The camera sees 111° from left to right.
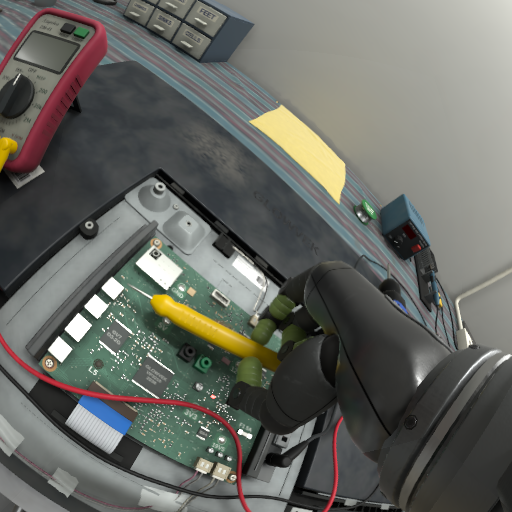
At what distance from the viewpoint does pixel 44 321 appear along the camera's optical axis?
0.134m

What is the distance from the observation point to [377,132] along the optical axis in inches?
25.09

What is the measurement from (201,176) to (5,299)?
0.741 ft

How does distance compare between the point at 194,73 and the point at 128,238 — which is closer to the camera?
the point at 128,238

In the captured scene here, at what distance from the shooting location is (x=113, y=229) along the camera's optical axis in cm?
19.8

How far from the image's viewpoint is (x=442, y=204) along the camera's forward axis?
681mm

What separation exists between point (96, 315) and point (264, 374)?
137 mm

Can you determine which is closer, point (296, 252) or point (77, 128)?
point (77, 128)

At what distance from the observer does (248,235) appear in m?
0.277

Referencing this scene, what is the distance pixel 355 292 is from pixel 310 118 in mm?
724

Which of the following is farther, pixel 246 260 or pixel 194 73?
pixel 194 73

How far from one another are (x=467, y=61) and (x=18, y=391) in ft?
3.176

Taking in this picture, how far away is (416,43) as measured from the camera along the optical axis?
43.0 cm

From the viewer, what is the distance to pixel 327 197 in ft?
1.666

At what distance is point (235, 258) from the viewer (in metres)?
0.265

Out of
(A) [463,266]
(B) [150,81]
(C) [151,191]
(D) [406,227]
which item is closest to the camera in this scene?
(C) [151,191]

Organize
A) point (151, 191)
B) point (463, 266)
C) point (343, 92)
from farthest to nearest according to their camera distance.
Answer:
point (463, 266) → point (343, 92) → point (151, 191)

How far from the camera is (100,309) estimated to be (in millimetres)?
148

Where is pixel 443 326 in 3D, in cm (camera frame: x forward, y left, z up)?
(64.8, -57.7, -21.7)

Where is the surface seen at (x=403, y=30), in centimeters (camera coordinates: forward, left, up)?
(42.1, -37.8, 57.7)

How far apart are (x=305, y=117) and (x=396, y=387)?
0.774 meters

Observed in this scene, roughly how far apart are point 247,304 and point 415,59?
732 millimetres

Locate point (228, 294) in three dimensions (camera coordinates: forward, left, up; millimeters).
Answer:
(238, 25, -35)
